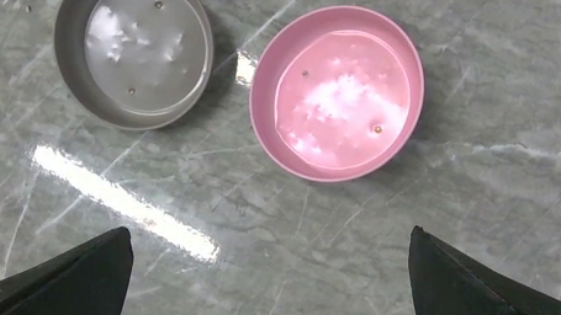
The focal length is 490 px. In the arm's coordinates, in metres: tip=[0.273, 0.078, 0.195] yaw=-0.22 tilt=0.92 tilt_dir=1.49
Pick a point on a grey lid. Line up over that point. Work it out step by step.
Grey lid: pixel (133, 42)
Going straight down, the gripper lands at: (327, 216)
Offset right in the image ≈ -0.136 m
Offset up in the image ≈ 0.123 m
Image right, in the arm's axes = (cos(yaw), sin(yaw)) = (cos(-0.22), sin(-0.22)) = (0.976, -0.218)
Image up, in the arm's axes = (-sin(yaw), cos(yaw)) = (0.218, 0.976)
Move = offset right × image right + offset up × image up = -0.136 × (0.976, -0.218) + 0.123 × (0.218, 0.976) = (-0.106, 0.150) m
New position = tip + move = (0.273, 0.078) + (-0.106, 0.150) = (0.167, 0.228) m
Length of the move = √((-0.106)² + 0.150²) = 0.184 m
Lined up to begin with (within 0.02 m)? 0.184 ≥ 0.02, so no
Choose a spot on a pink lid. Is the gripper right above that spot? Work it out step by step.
Pink lid: pixel (337, 91)
Going straight down, the gripper lands at: (327, 216)
Offset right in the image ≈ 0.008 m
Offset up in the image ≈ 0.084 m
Image right, in the arm's axes = (cos(yaw), sin(yaw)) = (cos(-0.22), sin(-0.22)) = (0.976, -0.218)
Image up, in the arm's axes = (-sin(yaw), cos(yaw)) = (0.218, 0.976)
Move = offset right × image right + offset up × image up = 0.008 × (0.976, -0.218) + 0.084 × (0.218, 0.976) = (0.026, 0.080) m
New position = tip + move = (0.273, 0.078) + (0.026, 0.080) = (0.299, 0.158) m
Length of the move = √(0.026² + 0.080²) = 0.084 m
Lined up (within 0.02 m)? 0.084 ≥ 0.02, so no
